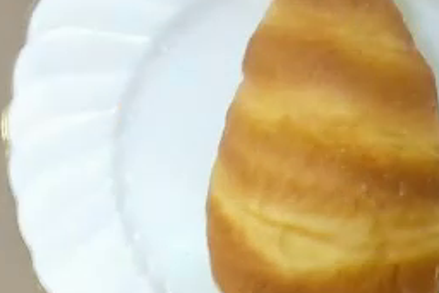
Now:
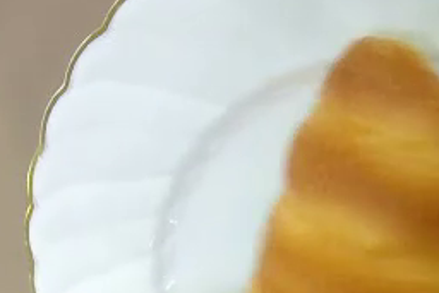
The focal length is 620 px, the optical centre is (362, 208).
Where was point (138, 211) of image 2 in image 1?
[103, 101]
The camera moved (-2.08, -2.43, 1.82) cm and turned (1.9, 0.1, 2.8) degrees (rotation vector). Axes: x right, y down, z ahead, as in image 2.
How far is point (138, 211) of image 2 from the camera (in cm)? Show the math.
Same point in image 1: (103, 101)
Lens distortion: too large to triangulate
Depth by eye ~ 16.3 cm
